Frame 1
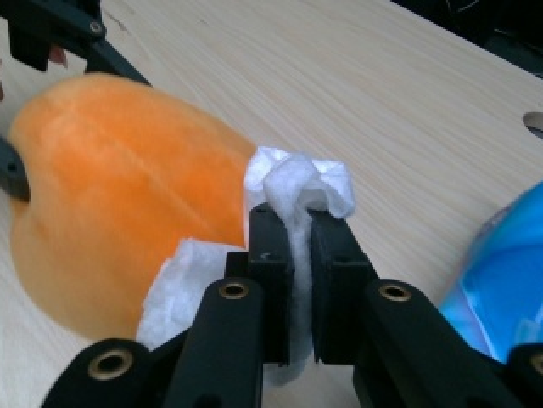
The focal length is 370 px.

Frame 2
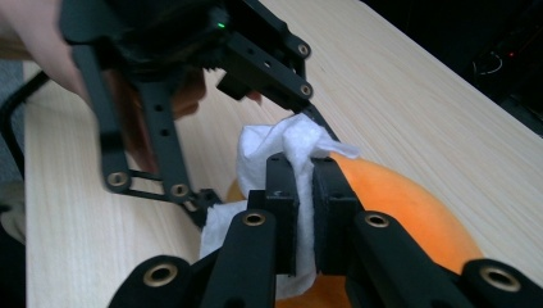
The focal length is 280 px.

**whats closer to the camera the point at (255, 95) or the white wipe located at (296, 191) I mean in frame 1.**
the white wipe located at (296, 191)

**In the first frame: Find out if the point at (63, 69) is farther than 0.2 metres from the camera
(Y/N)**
Y

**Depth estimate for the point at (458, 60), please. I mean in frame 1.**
It's about 0.421 metres away.

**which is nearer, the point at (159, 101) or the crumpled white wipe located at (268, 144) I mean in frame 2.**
Should be the crumpled white wipe located at (268, 144).

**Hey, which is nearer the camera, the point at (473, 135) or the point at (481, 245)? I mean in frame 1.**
The point at (481, 245) is nearer the lens.

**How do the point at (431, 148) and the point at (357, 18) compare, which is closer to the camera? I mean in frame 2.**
The point at (431, 148) is the nearer one.

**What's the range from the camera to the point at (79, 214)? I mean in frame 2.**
Close to 0.205 metres.

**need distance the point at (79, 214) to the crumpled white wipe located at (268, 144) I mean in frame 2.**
Close to 0.190 metres.

